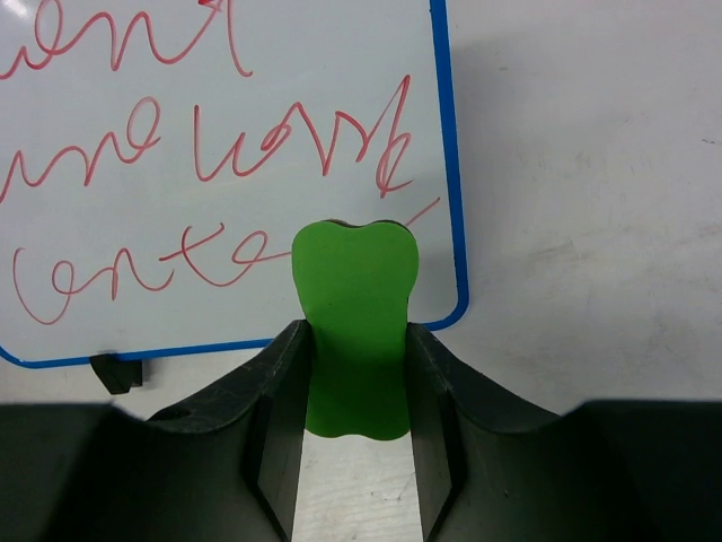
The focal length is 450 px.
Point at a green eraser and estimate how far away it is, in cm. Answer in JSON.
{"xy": [354, 271], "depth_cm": 13.6}
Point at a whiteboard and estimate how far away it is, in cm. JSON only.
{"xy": [178, 134], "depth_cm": 20.5}
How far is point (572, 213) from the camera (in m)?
0.257
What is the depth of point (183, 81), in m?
0.192
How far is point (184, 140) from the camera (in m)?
0.206
